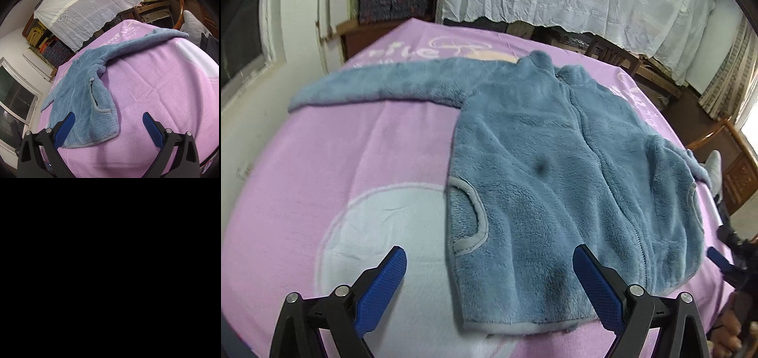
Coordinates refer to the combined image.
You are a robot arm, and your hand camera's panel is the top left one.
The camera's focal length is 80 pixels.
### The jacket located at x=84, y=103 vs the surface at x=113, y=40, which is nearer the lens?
The jacket located at x=84, y=103

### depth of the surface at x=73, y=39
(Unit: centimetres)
100.3 centimetres

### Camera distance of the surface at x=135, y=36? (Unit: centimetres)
28.5 centimetres

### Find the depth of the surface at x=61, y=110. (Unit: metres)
0.252 metres

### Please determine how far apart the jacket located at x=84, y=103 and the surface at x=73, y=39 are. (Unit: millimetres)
1224 millimetres

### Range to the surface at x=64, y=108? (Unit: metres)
0.246 metres

